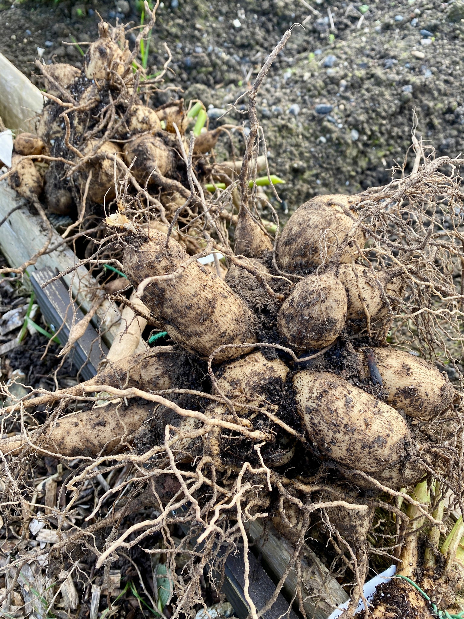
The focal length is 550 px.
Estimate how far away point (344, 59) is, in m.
0.737
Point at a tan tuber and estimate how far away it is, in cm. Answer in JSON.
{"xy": [313, 312], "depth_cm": 38.6}
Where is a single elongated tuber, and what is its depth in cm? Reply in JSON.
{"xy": [188, 298], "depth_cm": 38.6}
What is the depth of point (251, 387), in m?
0.395
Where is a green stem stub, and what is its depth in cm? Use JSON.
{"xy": [250, 183], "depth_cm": 61.8}
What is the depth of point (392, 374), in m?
0.400
